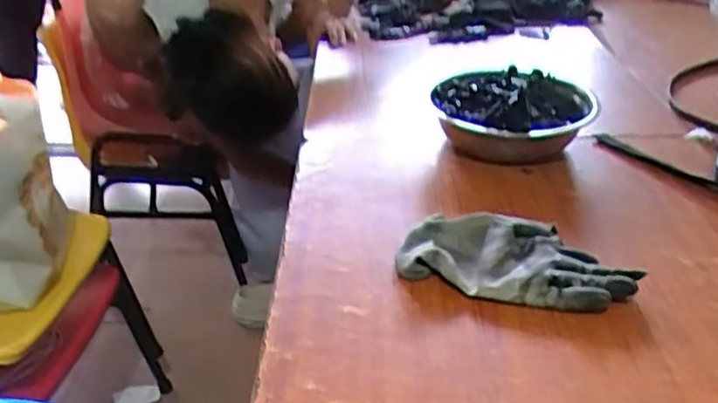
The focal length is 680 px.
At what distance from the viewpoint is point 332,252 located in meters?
0.644

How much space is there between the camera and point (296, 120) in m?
1.173

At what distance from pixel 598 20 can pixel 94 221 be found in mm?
1028

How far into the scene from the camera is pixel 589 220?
2.296 ft

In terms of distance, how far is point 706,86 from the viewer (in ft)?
3.370

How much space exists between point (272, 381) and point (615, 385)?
254 millimetres

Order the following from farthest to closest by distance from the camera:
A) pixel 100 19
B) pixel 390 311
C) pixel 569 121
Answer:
pixel 100 19 → pixel 569 121 → pixel 390 311

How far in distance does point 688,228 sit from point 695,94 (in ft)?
1.353

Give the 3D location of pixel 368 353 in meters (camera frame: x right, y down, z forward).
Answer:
(0.007, 0.119, 0.530)

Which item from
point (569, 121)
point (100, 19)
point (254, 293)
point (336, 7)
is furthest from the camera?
point (254, 293)

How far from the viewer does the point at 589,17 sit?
1.380 m

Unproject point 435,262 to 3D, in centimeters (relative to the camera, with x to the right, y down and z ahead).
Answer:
(6.8, 5.5, 60.9)

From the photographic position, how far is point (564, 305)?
1.875 ft

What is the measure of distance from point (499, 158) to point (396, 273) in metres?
0.237

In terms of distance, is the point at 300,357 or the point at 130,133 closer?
the point at 300,357

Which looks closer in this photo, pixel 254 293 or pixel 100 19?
pixel 100 19

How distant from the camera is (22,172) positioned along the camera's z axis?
88.7 cm

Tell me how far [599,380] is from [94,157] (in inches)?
47.99

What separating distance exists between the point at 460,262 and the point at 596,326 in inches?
5.01

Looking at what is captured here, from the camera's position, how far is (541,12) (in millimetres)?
1517

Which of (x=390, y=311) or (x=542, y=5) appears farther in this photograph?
(x=542, y=5)

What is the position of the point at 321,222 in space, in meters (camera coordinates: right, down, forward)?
(-0.038, 0.022, 0.700)

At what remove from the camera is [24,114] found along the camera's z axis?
90.1 cm
